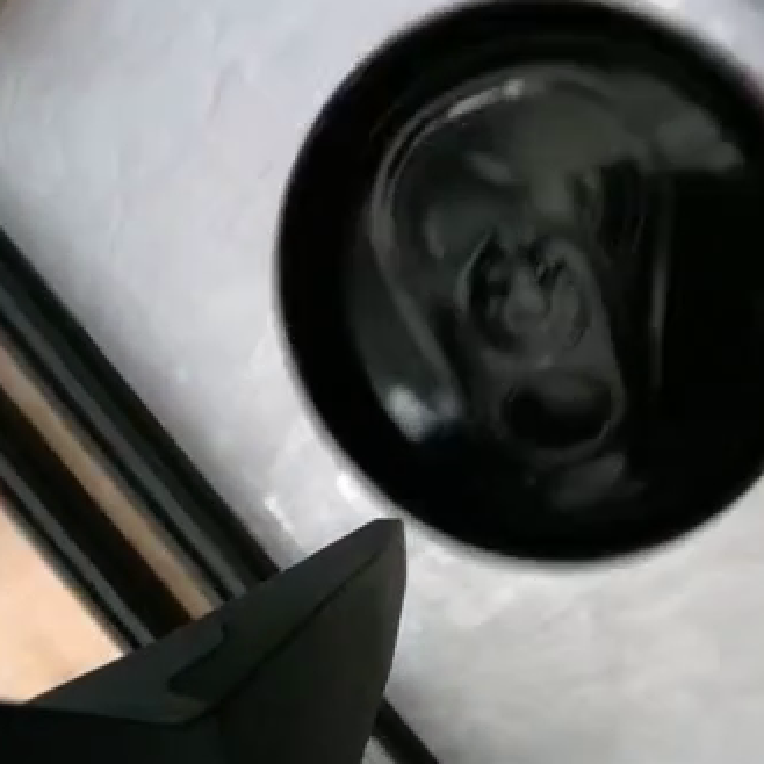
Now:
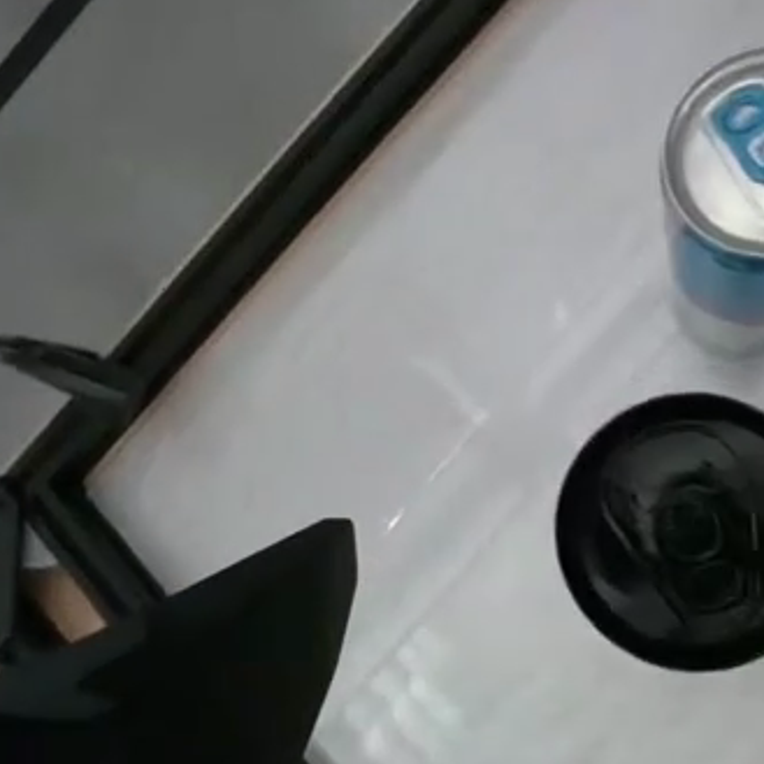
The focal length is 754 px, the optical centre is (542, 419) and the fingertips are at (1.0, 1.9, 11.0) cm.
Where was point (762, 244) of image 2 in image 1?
out of view
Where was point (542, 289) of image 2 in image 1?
out of view
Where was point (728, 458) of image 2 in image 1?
[640, 155]
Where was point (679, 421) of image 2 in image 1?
[540, 68]
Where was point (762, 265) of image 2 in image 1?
out of view
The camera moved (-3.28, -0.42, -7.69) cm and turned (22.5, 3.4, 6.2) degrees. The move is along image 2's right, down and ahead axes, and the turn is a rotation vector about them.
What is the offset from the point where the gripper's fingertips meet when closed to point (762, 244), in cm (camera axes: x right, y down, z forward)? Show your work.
In image 1: out of view, so can't triangulate
Depth by eye ≈ 17.2 cm
Right of the camera = (x - centre x) · depth / focal length = (762 - 542) · 17.2 / 754 = 5.0 cm
Down from the camera = (y - centre y) · depth / focal length = (244 - 419) · 17.2 / 754 = -4.0 cm
Offset = (right, down, depth) - fingertips = (5.0, -4.0, 17.2) - (1.0, 1.9, 11.0) = (4.0, -5.9, 6.2) cm
Between the fingers? no
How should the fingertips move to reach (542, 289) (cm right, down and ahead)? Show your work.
In image 1: out of view, so can't triangulate
Depth by eye ≈ 31.9 cm
Right of the camera = (x - centre x) · depth / focal length = (542 - 542) · 31.9 / 754 = 0.0 cm
Down from the camera = (y - centre y) · depth / focal length = (289 - 419) · 31.9 / 754 = -5.5 cm
Offset = (right, down, depth) - fingertips = (0.0, -5.5, 31.9) - (1.0, 1.9, 11.0) = (-1.0, -7.4, 20.9) cm
Between the fingers? no
